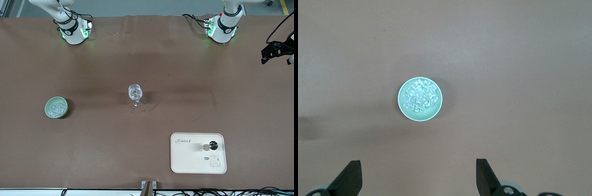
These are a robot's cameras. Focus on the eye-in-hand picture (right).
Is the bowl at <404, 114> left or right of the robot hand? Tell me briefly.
The bowl at <404, 114>? left.
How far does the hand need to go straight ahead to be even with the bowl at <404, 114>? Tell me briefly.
The bowl at <404, 114>: 427 millimetres.
